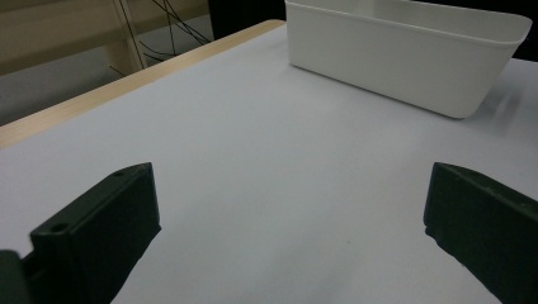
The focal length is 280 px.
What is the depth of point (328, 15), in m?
0.348
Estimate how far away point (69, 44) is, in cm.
136.3
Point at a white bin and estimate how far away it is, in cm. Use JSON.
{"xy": [424, 53], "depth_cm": 30.2}
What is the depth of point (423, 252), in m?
0.205
